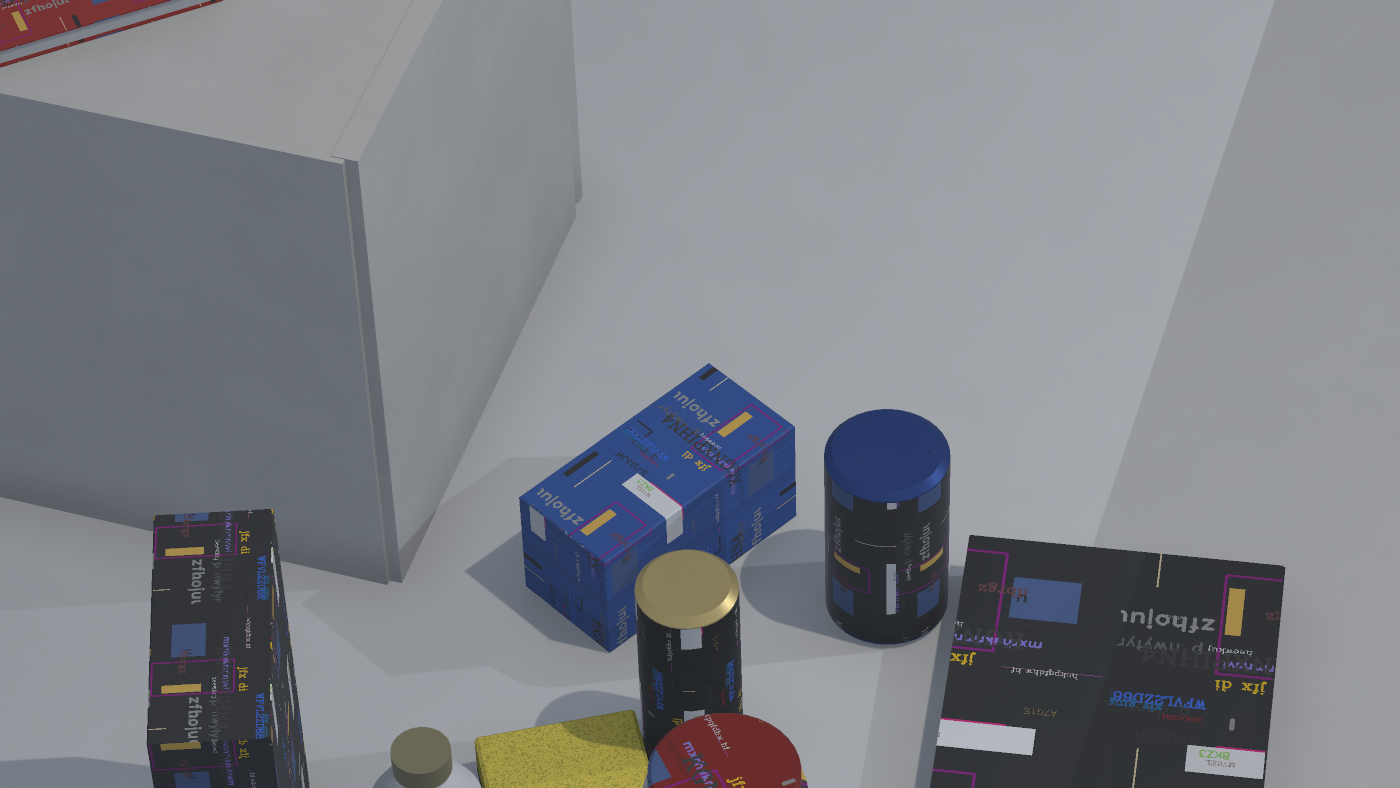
Estimate the camera's range to the box at x=657, y=500.
[1] 1.22 meters
[2] 12.12 meters
[3] 2.63 meters
[4] 5.64 meters
=> [3] 2.63 meters
I'd like the distance from the camera to the can at x=687, y=641.
[1] 4.11 meters
[2] 2.50 meters
=> [2] 2.50 meters
Can you see whether the spot at x=1348, y=242 or the spot at x=422, y=730 is farther from the camera?
[1] the spot at x=1348, y=242
[2] the spot at x=422, y=730
=> [1] the spot at x=1348, y=242
how far away is the spot at x=1167, y=659 from the camera in this shot
[1] 1.00 meters
[2] 2.60 meters
[3] 4.20 meters
[4] 1.61 meters
=> [2] 2.60 meters
In this image, is the spot at x=762, y=458 over 6 meters away from the camera?
[1] No
[2] Yes
=> [1] No
